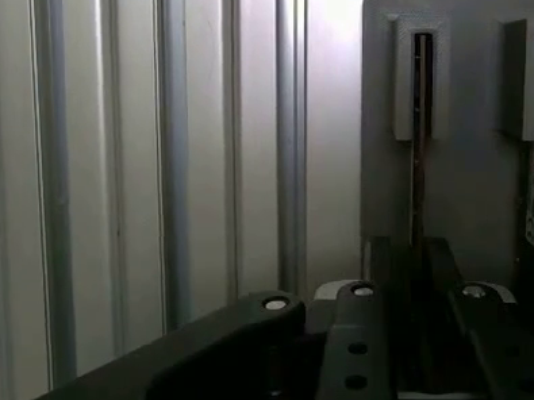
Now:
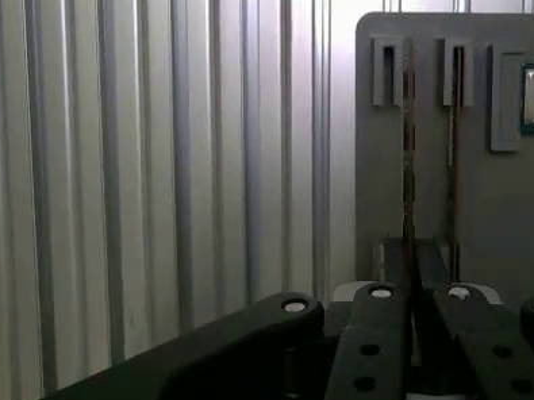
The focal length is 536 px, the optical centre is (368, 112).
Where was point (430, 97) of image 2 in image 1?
[487, 120]
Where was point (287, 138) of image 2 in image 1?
[248, 186]
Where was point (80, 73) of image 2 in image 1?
out of view
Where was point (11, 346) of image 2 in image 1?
out of view
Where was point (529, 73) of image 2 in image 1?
out of view
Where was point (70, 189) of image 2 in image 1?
out of view
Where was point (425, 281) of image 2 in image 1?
on the gripper
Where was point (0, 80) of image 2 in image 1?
out of view
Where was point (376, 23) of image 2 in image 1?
out of view
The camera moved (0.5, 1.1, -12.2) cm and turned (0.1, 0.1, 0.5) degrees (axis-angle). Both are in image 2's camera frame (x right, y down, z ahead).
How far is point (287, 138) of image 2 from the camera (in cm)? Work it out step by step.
In image 1: (248, 186)
Lens distortion: small
Without the rotation = (248, 186) rotated by (-0.1, -0.1, -0.5) degrees = (248, 188)
Disparity in y = 188 - 138 = 50 px
Pixels from centre = 188 - 112 = 76 px
Depth = (focal length × move down - pixels from centre × move ahead) / disparity = (536 × 1.1 - 76 × (-12.2)) / 50 = (589.6 - (-927.2)) / 50 = 1516.8 / 50 = 30.3 cm
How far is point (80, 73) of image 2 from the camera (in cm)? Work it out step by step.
In image 1: out of view, so can't triangulate
Depth ≈ 29.6 cm
